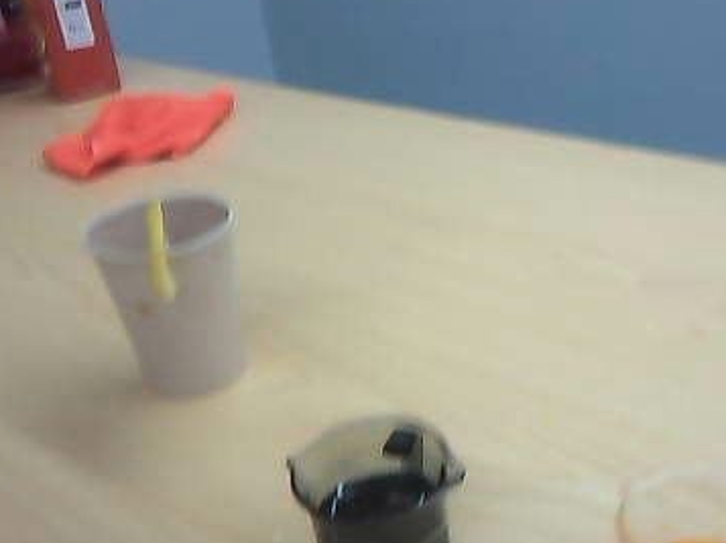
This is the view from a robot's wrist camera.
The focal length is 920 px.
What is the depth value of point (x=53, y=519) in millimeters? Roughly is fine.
436
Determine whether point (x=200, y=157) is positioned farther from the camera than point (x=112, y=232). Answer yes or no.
yes
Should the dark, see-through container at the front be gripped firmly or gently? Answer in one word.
Gently
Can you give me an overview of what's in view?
A light wooden table stands against a blue-grey background, with a pale cup that has a yellow strip over its rim and a smoky, see-through container in front of it. A bright orange-red cloth lies farther back, near a red box with a white label. Part of a clear container with something orange in it shows at the bottom right.
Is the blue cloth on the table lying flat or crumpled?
Crumpled, but it's orange-red, not blue.
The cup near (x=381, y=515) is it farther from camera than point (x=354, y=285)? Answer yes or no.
no
